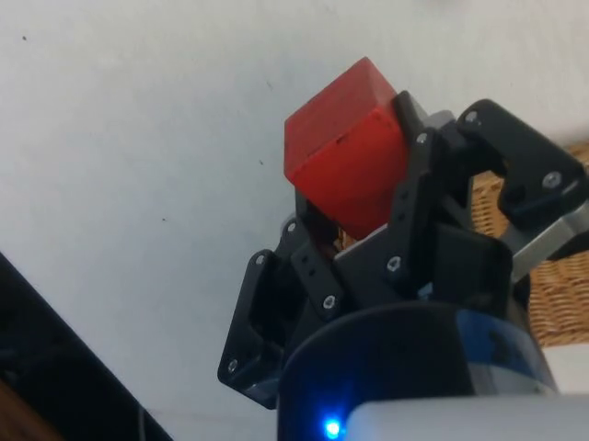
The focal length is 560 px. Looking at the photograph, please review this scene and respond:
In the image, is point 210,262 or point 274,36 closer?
point 274,36

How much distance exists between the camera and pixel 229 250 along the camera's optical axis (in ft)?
1.764

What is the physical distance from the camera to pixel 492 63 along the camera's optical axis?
0.411 meters

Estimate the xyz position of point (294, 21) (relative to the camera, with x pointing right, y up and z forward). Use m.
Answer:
(-0.001, 0.150, 0.404)

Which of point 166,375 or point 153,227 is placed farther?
point 166,375

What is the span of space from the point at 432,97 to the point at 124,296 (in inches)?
14.35

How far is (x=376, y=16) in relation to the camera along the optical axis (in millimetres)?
398

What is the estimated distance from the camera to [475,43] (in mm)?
403

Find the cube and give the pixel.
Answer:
(346, 156)

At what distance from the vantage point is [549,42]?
39.9cm

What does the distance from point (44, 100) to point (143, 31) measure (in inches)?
4.25

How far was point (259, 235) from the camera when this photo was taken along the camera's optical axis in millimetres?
524

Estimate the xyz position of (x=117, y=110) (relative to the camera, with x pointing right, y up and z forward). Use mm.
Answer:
(-146, 98, 459)

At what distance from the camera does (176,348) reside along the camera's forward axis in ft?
2.061

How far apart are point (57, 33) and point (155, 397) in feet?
1.435

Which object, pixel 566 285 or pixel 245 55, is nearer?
pixel 245 55

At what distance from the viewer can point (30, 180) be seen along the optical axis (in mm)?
508

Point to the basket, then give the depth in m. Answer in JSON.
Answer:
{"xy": [562, 275], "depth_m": 0.512}

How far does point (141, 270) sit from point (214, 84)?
219mm
